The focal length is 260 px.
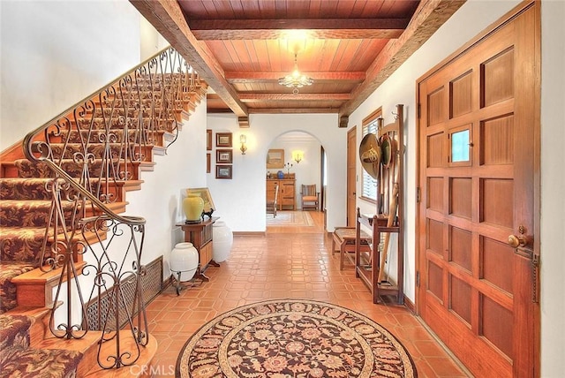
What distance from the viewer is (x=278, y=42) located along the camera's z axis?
2.74 m

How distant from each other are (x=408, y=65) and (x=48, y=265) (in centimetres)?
339

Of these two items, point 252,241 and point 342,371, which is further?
point 252,241

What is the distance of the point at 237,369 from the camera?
5.79 ft

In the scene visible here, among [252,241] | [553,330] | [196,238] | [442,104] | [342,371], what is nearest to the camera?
[553,330]

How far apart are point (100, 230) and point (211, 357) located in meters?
1.19

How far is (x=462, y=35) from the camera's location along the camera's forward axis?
5.95 feet

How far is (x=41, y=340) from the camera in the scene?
56.7 inches

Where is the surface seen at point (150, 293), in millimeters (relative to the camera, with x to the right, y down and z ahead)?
(-1389, 1101, 2787)

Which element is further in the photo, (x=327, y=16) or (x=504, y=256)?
(x=327, y=16)

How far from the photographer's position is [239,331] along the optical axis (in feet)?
7.21

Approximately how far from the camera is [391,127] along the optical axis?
2.85m

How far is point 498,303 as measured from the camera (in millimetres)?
1504

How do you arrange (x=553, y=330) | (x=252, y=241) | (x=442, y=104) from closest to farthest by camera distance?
(x=553, y=330) → (x=442, y=104) → (x=252, y=241)

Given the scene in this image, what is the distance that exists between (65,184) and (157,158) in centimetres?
124

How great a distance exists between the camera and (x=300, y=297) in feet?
9.40

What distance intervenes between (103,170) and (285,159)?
8614mm

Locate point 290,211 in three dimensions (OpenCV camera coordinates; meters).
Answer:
(0.31, 0.84, 9.84)

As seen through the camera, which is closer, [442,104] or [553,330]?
[553,330]

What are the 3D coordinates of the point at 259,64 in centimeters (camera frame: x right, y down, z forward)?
(-28, -153, 325)

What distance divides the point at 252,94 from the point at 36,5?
2.72 metres

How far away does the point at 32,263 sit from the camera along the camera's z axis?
169 centimetres

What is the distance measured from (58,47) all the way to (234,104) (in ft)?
7.43
